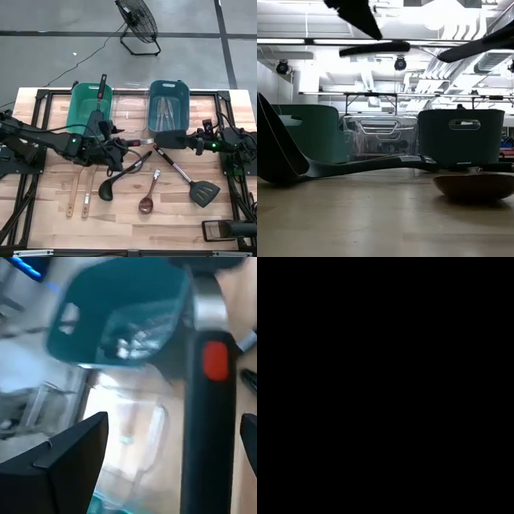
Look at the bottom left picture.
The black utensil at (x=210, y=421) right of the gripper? Yes
